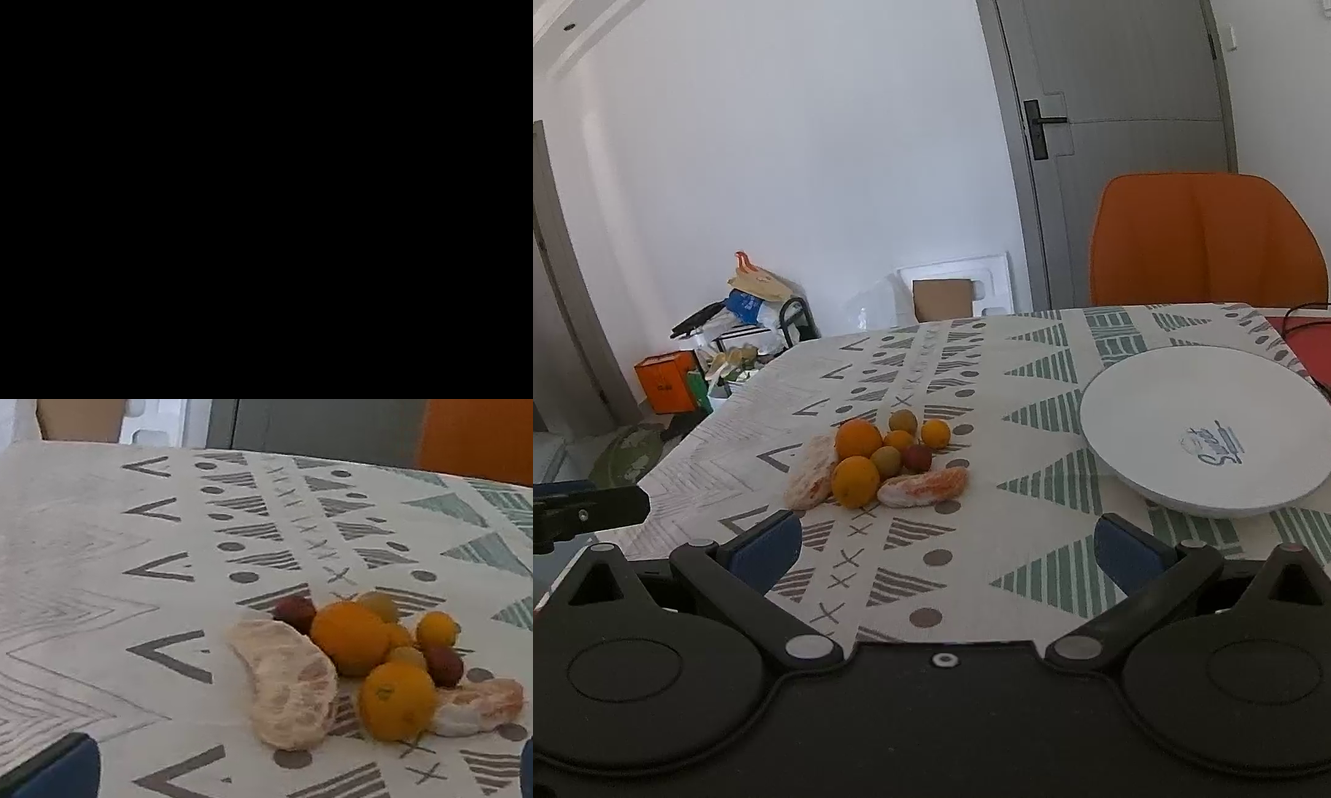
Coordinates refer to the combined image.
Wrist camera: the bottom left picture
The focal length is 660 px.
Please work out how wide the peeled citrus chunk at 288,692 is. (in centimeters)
Approx. 4.3 cm
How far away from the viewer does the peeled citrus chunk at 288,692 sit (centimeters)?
Approx. 31.8 cm
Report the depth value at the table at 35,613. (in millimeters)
Approx. 348 mm
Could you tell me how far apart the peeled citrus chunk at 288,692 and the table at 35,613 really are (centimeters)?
Approx. 15.1 cm
